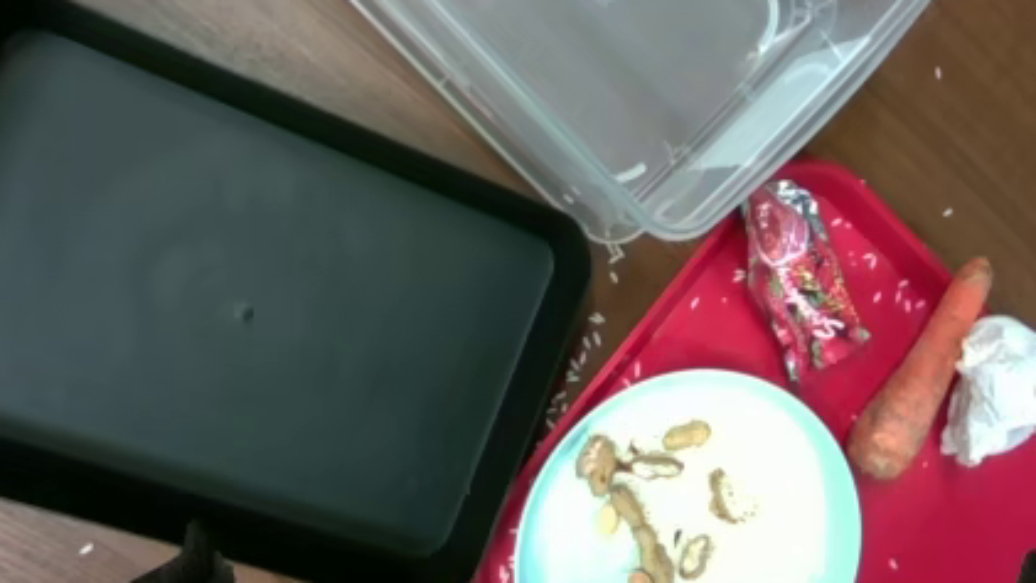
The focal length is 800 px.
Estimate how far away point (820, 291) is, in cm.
42.7
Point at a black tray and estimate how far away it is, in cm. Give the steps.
Pixel: (215, 318)
Opposite edges: (104, 522), (275, 95)
Apparent span = √((275 − 104)² + (522 − 95)²) = 460 px
Actual span ≈ 19.4 cm
Distance = focal length × actual span ÷ apparent span = 800 × 19.4 ÷ 460 = 33.7 cm
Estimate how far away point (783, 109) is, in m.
0.342
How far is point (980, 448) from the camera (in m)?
0.430
